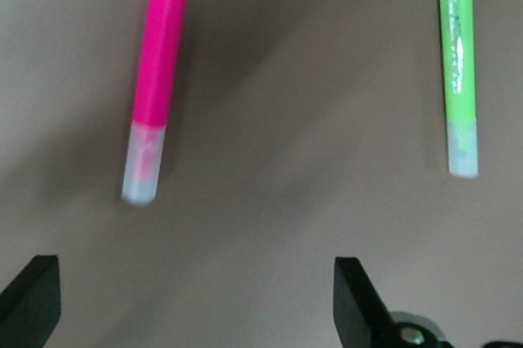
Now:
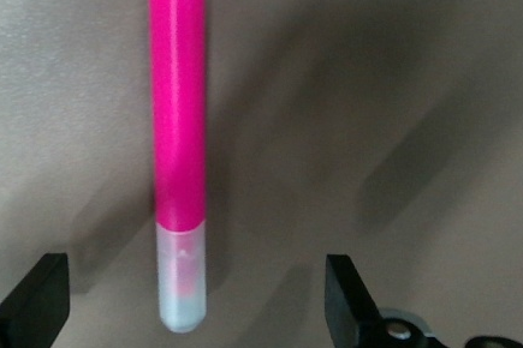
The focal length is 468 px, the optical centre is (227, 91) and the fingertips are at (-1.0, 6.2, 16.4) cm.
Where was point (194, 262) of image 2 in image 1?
[154, 154]
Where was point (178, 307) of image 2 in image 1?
[139, 184]
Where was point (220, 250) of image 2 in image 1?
[169, 158]
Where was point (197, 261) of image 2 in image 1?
[156, 154]
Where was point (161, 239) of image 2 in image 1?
[134, 133]
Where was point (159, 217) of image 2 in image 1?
[135, 116]
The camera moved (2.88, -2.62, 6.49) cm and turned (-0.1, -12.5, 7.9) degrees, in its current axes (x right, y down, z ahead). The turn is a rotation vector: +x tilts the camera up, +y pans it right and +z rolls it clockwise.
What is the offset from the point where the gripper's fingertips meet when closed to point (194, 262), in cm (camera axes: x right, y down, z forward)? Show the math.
Match in image 1: (154, 154)
Lens distortion: small
With the camera's turn undone = (154, 154) rotated by (0.1, 12.5, -7.9) degrees = (266, 155)
Shift in y = 155 − 262 = -107 px
Pixels from centre = 155 − 91 = 64 px
Depth = (focal length × move down − pixels from centre × move ahead) / shift = (468 × (-2.62) − 64 × 6.49) / (-107) = (-1226.16 − 415.36) / (-107) = -1641.52 / (-107) = 15.3 cm
Right of the camera = (x − centre x) × depth / focal length = (194 − 227) × 15.3 / 468 = -1.1 cm
Down from the camera = (y − centre y) × depth / focal length = (262 − 91) × 15.3 / 468 = 5.6 cm
From the fingertips = (right, down, depth) − fingertips = (-1.1, 5.6, 15.3) − (-1.0, 6.2, 16.4) = (-0.1, -0.6, -1.1) cm
Is that point where the fingertips would close? yes
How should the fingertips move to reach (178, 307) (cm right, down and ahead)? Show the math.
Match in image 1: (139, 184)
Lens distortion: small
With the camera's turn undone = (139, 184) rotated by (0.1, 12.5, -7.9) degrees = (255, 186)
Shift in y = 186 − 307 = -121 px
Pixels from centre = 186 − 91 = 95 px
Depth = (focal length × move down − pixels from centre × move ahead) / shift = (468 × (-2.62) − 95 × 6.49) / (-121) = (-1226.16 − 616.55) / (-121) = -1842.71 / (-121) = 15.2 cm
Right of the camera = (x − centre x) × depth / focal length = (178 − 227) × 15.2 / 468 = -1.6 cm
Down from the camera = (y − centre y) × depth / focal length = (307 − 91) × 15.2 / 468 = 7.0 cm
From the fingertips = (right, down, depth) − fingertips = (-1.6, 7.0, 15.2) − (-1.0, 6.2, 16.4) = (-0.6, 0.8, -1.2) cm
Is that point where the fingertips would close? yes
